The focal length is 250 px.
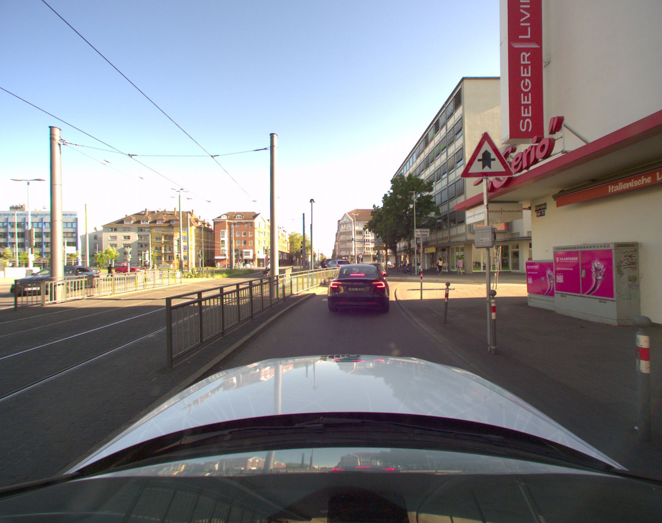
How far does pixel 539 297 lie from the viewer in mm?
7148

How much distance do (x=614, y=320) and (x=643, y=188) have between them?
271cm

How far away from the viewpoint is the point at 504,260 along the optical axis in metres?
26.4

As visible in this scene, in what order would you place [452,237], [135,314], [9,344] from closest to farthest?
[9,344], [135,314], [452,237]

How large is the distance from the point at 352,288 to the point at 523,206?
722 centimetres

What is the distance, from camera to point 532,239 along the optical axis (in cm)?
773

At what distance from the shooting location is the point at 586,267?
5.61 metres

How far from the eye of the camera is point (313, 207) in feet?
43.4

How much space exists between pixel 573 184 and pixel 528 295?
128 inches

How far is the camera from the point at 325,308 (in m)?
7.97

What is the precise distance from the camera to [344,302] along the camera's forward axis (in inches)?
277

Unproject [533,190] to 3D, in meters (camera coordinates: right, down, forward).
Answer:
(5.66, -1.95, 6.81)

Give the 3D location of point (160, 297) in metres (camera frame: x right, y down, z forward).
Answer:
(-7.36, 1.52, 11.02)

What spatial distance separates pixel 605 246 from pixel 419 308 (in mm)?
4352

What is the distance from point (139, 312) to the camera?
7432 millimetres

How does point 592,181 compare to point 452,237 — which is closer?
point 592,181

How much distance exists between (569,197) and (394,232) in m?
21.7

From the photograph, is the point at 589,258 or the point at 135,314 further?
the point at 135,314

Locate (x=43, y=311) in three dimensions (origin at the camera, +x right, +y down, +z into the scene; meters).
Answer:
(-8.89, 1.52, 8.00)

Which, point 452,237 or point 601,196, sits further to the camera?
point 452,237

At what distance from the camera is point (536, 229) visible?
761 centimetres

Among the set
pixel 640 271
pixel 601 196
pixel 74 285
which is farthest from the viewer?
pixel 74 285

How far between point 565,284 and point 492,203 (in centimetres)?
312
